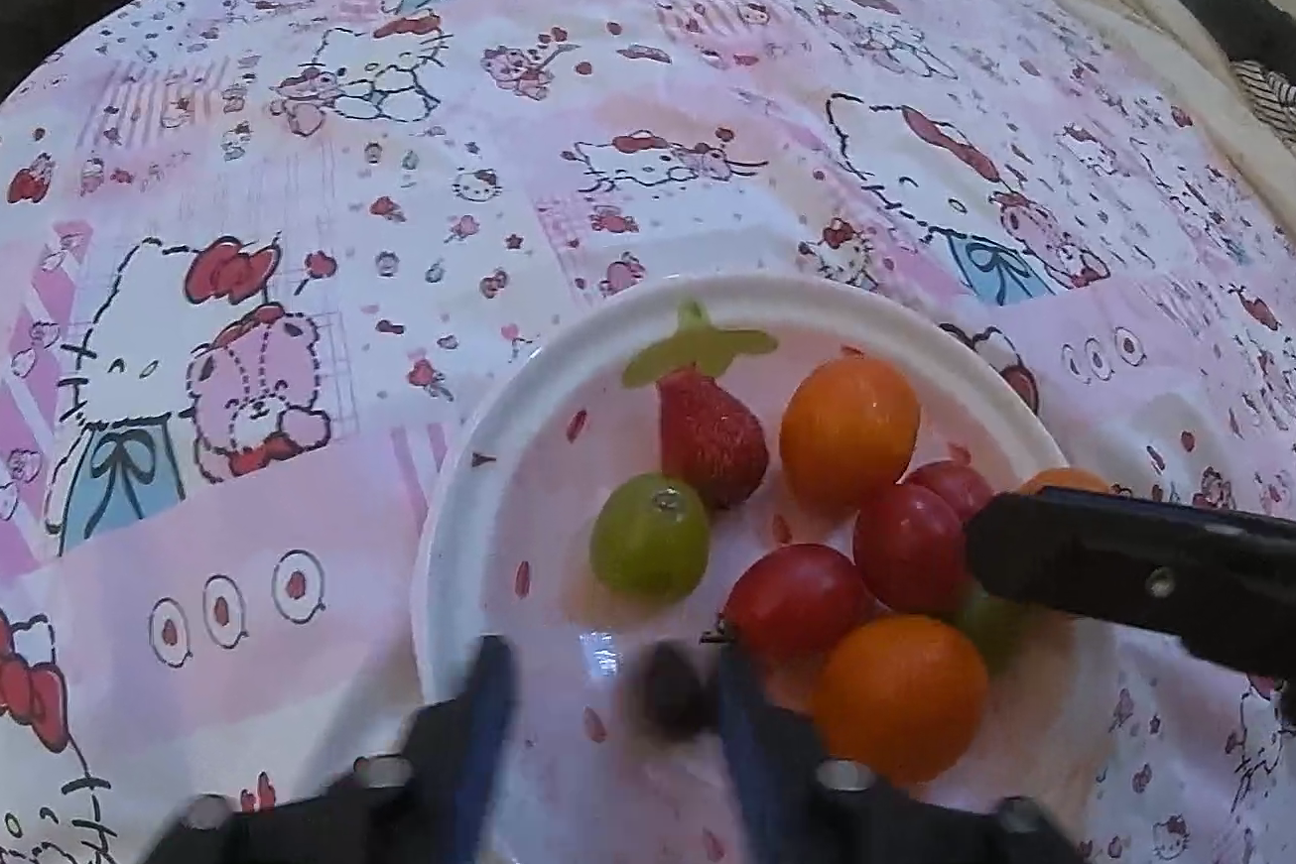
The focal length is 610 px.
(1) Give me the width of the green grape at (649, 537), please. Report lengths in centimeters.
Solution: 2.8 cm
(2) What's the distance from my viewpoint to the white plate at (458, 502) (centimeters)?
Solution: 14.1 cm
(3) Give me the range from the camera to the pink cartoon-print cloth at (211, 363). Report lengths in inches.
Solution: 6.0 in
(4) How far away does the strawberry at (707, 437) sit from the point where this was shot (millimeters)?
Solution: 153 mm
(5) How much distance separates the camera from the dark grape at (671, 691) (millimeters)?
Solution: 144 mm
